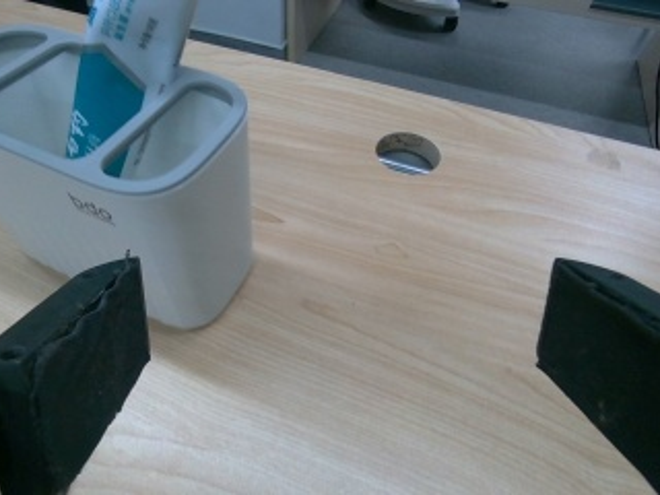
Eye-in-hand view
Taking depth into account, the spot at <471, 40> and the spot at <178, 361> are 174.4 cm apart.
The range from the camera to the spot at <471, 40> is 165.7 cm.
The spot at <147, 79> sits 19.0 cm from the camera.
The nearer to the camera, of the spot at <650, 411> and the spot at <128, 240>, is the spot at <650, 411>.
